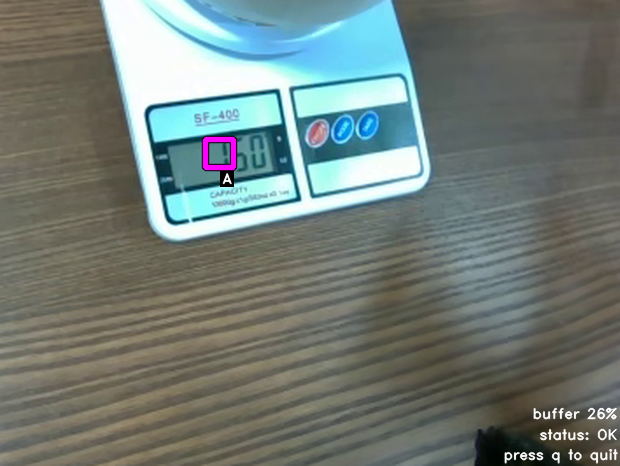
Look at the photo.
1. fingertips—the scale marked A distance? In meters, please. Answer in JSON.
{"estimate_m": 0.189}
